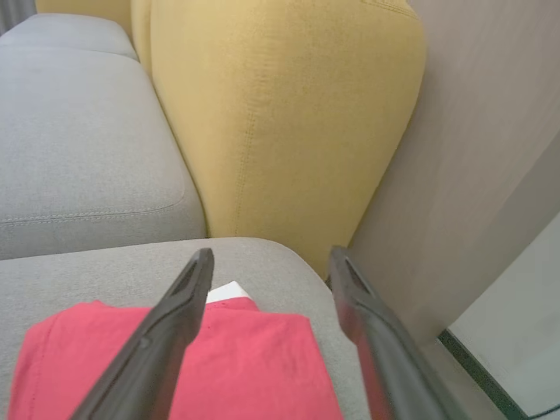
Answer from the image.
Camera-to-red garment at pixel 243,367 range?
Options: 0.9 in | 3.9 in | 1.9 in | 7.9 in
Answer:
7.9 in
Of the surface at 278,100 and the surface at 153,292, which is a longer way from the camera?
Options: the surface at 278,100 | the surface at 153,292
Answer:
the surface at 278,100
Estimate the distance between the camera and the beige wall at pixel 505,117.
Options: 15.5 in | 24.9 in
Answer:
15.5 in
Which is nearer in depth, the surface at 239,304 or the yellow backrest cushion at pixel 277,117?
Options: the surface at 239,304 | the yellow backrest cushion at pixel 277,117
Answer:
the surface at 239,304
What's the depth of the surface at 436,186 in this frame?
Options: 19.1 in | 13.5 in
Answer:
19.1 in
is the surface at 129,279 nearer to camera compared to the surface at 303,209
Options: No | Yes
Answer:
Yes
What's the depth of the surface at 128,159 in this frame?
Options: 54.3 in | 33.0 in | 12.2 in | 20.0 in
Answer:
20.0 in
